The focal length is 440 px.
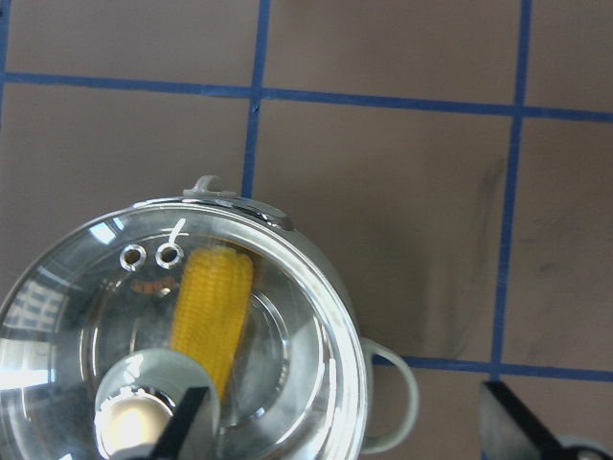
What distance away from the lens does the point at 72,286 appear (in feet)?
0.931

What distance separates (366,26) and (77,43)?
264mm

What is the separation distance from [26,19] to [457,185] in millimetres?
423

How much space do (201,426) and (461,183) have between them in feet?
1.088

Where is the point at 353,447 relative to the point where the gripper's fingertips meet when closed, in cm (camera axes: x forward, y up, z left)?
(11.2, -7.5, -1.5)

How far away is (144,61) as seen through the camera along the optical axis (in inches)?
15.84

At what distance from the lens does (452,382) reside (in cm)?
40.0

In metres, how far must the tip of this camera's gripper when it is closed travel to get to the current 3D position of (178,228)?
0.170

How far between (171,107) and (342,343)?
265 millimetres

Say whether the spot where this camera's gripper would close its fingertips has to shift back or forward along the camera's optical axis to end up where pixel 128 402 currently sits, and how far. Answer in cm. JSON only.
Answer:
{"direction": "forward", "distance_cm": 5.5}

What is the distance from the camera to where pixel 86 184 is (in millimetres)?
404

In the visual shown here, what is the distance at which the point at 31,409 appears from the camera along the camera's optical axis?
280 mm

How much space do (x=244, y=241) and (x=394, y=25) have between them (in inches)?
9.97

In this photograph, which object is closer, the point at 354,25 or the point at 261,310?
the point at 261,310

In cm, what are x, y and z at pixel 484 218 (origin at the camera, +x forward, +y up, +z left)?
(39.9, 0.8, -15.5)

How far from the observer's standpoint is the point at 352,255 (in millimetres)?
401

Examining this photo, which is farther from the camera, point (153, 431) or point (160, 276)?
point (160, 276)

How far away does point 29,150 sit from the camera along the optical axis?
40.4cm

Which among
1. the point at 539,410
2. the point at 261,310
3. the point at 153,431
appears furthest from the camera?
the point at 539,410

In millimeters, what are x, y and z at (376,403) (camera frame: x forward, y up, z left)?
(401, -160, -58)

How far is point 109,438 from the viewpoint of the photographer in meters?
0.216

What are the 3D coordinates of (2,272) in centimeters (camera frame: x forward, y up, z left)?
(40.6, -4.2, 28.6)

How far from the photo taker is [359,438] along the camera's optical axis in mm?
270

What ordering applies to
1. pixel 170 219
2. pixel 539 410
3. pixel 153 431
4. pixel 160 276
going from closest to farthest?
pixel 153 431
pixel 170 219
pixel 160 276
pixel 539 410

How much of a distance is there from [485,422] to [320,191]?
0.281 meters

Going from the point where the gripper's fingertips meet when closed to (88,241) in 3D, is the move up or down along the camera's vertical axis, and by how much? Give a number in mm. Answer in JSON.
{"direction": "up", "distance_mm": 51}
